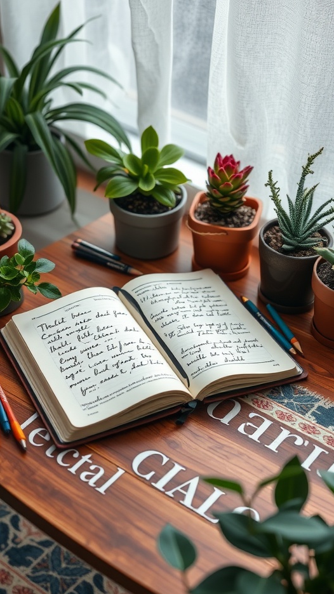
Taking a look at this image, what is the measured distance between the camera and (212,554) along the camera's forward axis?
2.56ft

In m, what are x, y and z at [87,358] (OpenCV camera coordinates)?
(-0.12, 0.10, 0.99)

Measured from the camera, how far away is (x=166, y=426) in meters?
0.95

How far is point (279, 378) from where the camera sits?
3.32ft

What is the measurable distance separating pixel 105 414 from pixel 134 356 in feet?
0.38

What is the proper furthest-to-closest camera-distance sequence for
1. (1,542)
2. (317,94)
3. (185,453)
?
(1,542)
(317,94)
(185,453)

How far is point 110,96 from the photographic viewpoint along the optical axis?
158 centimetres

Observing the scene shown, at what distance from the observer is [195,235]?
1.18 meters

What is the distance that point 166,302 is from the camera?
3.60 feet

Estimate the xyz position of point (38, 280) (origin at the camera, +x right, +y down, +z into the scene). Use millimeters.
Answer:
(-214, -28, 1044)

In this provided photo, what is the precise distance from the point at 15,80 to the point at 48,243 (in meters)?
0.34

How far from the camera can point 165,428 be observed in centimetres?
94

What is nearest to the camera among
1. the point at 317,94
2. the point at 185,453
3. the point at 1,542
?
the point at 185,453

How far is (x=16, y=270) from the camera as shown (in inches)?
40.3

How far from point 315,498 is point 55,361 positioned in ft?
1.44

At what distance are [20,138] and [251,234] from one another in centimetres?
59

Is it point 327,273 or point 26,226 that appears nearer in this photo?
point 327,273

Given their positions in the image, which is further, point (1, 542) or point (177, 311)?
point (1, 542)

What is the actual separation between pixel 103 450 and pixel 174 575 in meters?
0.21

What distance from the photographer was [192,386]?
966 millimetres

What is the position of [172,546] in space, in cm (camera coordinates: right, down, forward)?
(0, 23, 57)

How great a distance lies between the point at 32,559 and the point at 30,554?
13 mm
